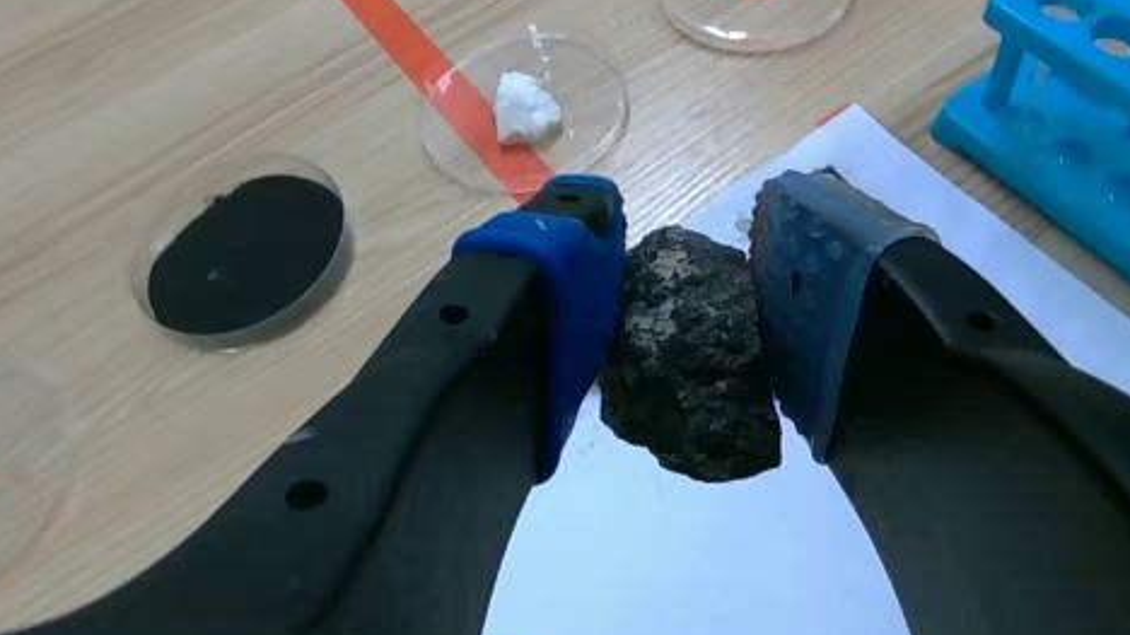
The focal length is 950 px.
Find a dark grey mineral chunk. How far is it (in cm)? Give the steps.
Location: (686, 377)
Edge pixels: (690, 232), (690, 476)
Apparent size = 476 − 232 = 244 px
Physical size ≈ 3.7 cm
Depth = focal length × physical size / apparent size = 950 × 3.7 / 244 = 14.4 cm
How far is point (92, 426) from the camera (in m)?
0.351
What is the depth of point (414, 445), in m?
0.081
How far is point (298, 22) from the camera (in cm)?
47.3
